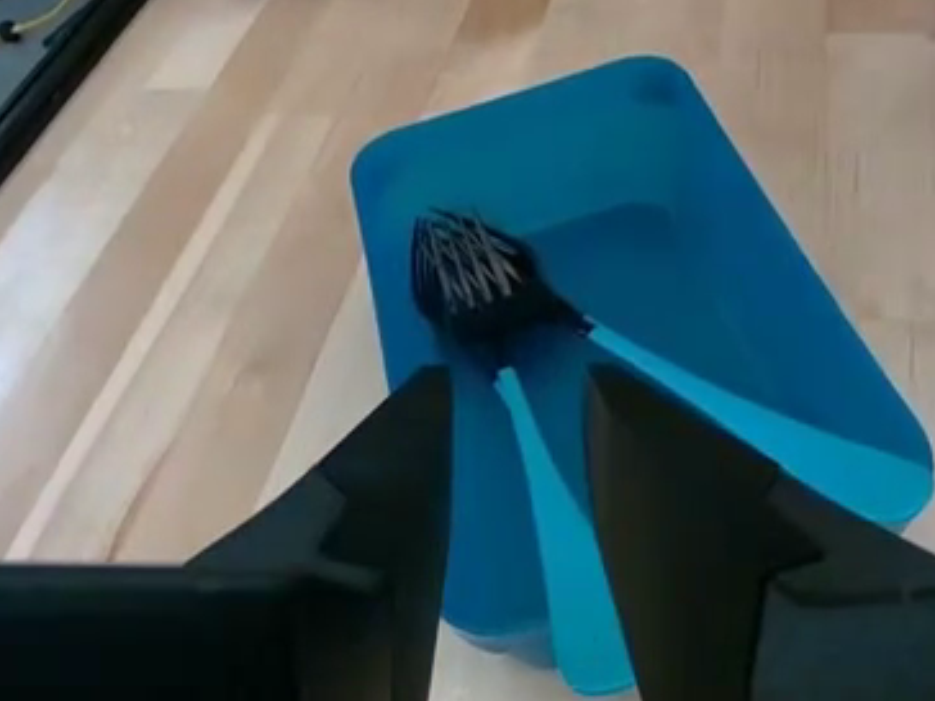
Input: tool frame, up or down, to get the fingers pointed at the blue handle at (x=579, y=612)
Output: down
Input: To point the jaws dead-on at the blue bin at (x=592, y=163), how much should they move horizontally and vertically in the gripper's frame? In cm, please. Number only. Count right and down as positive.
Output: (5.1, 2.4)
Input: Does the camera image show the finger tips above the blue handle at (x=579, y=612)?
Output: yes
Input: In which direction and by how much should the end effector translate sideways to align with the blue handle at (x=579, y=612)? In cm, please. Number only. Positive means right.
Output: 2.3
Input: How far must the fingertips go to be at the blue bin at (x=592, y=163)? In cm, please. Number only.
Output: 23.6
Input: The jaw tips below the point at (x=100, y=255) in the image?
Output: yes
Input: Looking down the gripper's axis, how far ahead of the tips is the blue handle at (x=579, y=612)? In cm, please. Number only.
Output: 5.5
